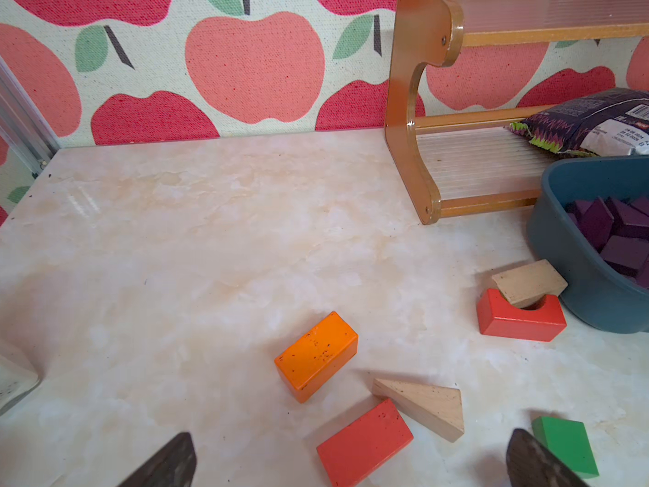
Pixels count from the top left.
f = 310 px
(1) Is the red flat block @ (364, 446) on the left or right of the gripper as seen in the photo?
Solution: right
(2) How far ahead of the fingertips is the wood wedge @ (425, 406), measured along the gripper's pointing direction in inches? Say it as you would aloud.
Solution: three inches
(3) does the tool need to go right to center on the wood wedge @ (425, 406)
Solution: yes
